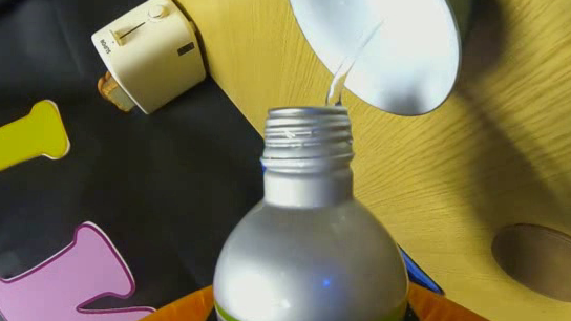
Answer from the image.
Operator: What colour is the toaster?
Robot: Cream or off-white
Operator: For pixel (x=245, y=207) and the spot at pixel (x=381, y=16), whose distance to the camera is larger?
Robot: pixel (x=245, y=207)
Operator: need distance pixel (x=523, y=201) to pixel (x=136, y=130)
(Unit: cm) Round it. Leave out the unit.
Robot: 61
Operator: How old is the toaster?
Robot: The photo doesn't show how old the toaster is, so I can't tell.
Operator: Quick check: how far is pixel (x=80, y=50) from the round brown coaster at pixel (x=549, y=262)? (Unit: cm) Round it. Leave out the unit.
Robot: 86
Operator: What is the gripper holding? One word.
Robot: Bottle
Operator: Any idea how far pixel (x=245, y=207) is from the spot at pixel (x=381, y=16)? (Unit: cm) Round it. Leave out the unit.
Robot: 48
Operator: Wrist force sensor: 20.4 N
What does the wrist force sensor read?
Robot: The wrist force sensor reads 20.4 N.
